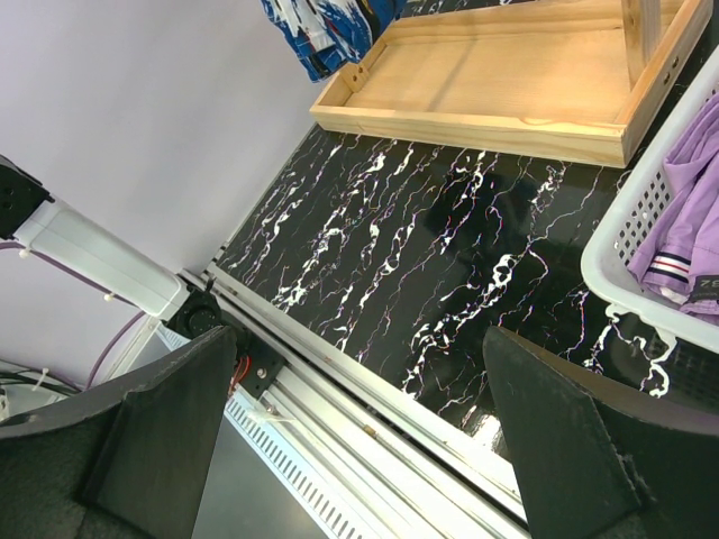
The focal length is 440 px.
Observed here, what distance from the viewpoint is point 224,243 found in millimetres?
926

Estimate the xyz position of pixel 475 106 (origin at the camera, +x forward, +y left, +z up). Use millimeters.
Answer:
(665, -170, 256)

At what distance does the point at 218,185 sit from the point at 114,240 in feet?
1.377

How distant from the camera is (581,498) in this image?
8.3 centimetres

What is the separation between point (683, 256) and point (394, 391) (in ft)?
1.032

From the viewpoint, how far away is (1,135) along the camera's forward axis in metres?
0.650

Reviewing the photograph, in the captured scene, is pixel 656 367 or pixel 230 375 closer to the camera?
pixel 230 375

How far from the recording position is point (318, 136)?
879 mm

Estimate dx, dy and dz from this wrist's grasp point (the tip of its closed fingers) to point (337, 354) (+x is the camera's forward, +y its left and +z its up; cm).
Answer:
(43.6, 3.3, -8.7)

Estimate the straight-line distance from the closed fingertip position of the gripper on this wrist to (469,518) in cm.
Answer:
34.5

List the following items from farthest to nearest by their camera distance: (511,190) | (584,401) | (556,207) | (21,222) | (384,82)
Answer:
(384,82), (511,190), (556,207), (21,222), (584,401)

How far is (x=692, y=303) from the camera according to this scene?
1.041 ft

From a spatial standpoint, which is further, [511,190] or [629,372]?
[511,190]

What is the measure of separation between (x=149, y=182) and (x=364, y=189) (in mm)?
408

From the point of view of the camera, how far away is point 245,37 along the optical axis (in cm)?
83.9

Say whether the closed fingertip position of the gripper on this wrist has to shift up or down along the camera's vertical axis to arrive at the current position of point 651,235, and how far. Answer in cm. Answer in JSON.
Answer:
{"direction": "up", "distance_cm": 5.3}

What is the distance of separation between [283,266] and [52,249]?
338 millimetres

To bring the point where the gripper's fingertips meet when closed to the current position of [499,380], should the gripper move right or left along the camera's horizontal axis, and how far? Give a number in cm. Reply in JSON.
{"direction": "right", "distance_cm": 4.2}

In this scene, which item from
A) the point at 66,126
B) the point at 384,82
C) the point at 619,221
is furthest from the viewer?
the point at 384,82

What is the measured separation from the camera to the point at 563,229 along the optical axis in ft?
1.633

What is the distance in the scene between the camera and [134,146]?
77.2 cm

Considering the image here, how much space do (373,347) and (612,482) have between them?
491mm

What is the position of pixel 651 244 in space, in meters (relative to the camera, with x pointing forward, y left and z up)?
(0.374, -0.246, 0.026)

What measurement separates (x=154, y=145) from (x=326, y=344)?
50.4 centimetres

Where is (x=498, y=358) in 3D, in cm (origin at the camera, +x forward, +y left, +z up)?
(13.2, -4.0, -2.5)

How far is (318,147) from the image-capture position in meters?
0.858

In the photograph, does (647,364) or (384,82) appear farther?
(384,82)
